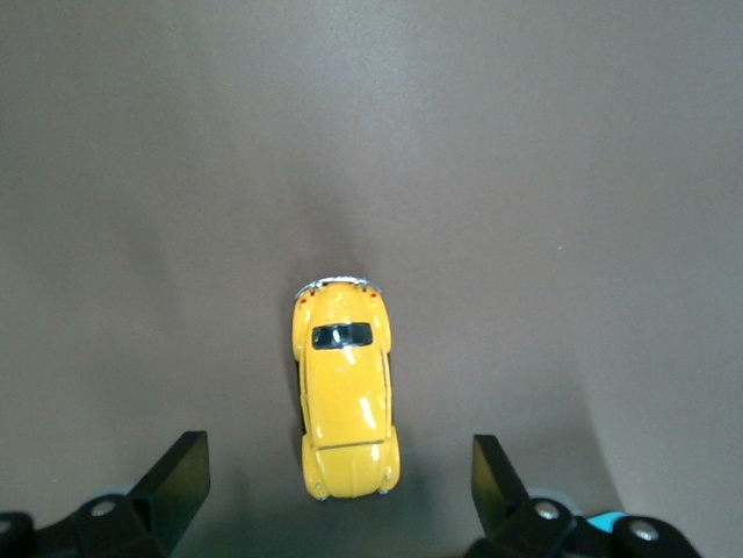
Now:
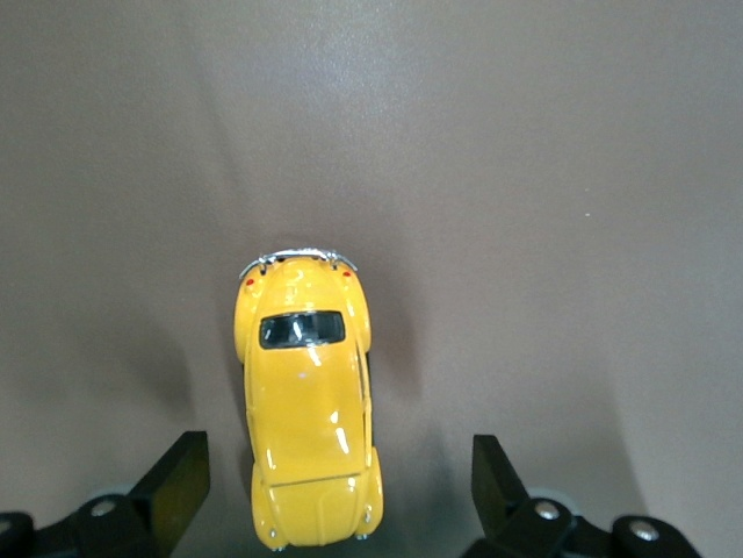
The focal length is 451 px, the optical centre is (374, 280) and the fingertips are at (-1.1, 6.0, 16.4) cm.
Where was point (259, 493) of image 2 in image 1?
[308, 456]
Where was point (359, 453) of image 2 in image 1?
[382, 427]
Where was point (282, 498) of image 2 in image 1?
[326, 458]
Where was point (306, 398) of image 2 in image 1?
[343, 386]
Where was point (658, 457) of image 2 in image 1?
[622, 440]
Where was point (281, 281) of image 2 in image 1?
[326, 301]
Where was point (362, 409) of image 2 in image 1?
[384, 395]
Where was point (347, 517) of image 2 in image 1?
[373, 476]
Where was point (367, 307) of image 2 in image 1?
[388, 319]
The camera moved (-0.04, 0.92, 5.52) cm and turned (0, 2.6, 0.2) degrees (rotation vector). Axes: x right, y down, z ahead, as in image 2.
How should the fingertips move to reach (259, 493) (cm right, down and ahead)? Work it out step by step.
Match in image 1: (308, 456)
Lens distortion: small
With the camera's turn undone = (308, 456) rotated by (0, -2.6, -0.2) degrees = (288, 458)
Shift in y = 458 - 493 = -35 px
Pixels from centre = 458 - 280 = 178 px
Depth = (focal length * move down - pixels from centre * move ahead) / shift = (451 * 0.92 - 178 * 5.52) / (-35) = (414.92 - 982.56) / (-35) = -567.64 / (-35) = 16.2 cm
Right of the camera = (x - centre x) * depth / focal length = (259 - 374) * 16.2 / 451 = -4.1 cm
Down from the camera = (y - centre y) * depth / focal length = (493 - 280) * 16.2 / 451 = 7.7 cm
From the fingertips = (right, down, depth) - fingertips = (-4.1, 7.7, 16.2) - (-1.1, 6.0, 16.4) = (-3.0, 1.7, -0.2) cm
If I closed now, would that point be between the fingertips? maybe
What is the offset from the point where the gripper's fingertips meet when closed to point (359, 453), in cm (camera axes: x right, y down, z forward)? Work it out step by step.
Match in image 1: (382, 427)
Lens distortion: small
With the camera's turn undone = (382, 427) rotated by (0, -2.6, -0.2) degrees = (362, 427)
Shift in y = 427 - 453 = -26 px
Pixels from centre = 427 - 280 = 147 px
Depth = (focal length * move down - pixels from centre * move ahead) / shift = (451 * 0.92 - 147 * 5.52) / (-26) = (414.92 - 811.44) / (-26) = -396.52 / (-26) = 15.3 cm
Right of the camera = (x - centre x) * depth / focal length = (359 - 374) * 15.3 / 451 = -0.5 cm
Down from the camera = (y - centre y) * depth / focal length = (453 - 280) * 15.3 / 451 = 5.9 cm
From the fingertips = (right, down, depth) - fingertips = (-0.5, 5.9, 15.3) - (-1.1, 6.0, 16.4) = (0.6, -0.1, -1.1) cm
If I closed now, would that point be between the fingertips? yes
